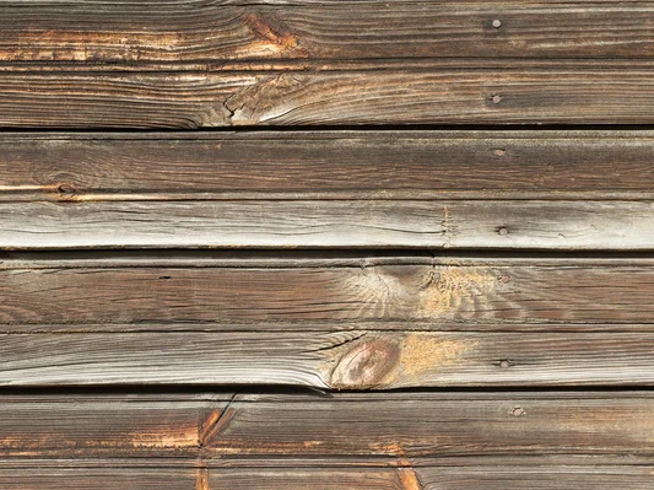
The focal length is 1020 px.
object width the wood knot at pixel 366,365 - 3.0 cm
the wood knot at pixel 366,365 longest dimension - 5.5 cm
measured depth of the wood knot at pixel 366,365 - 71.5 cm
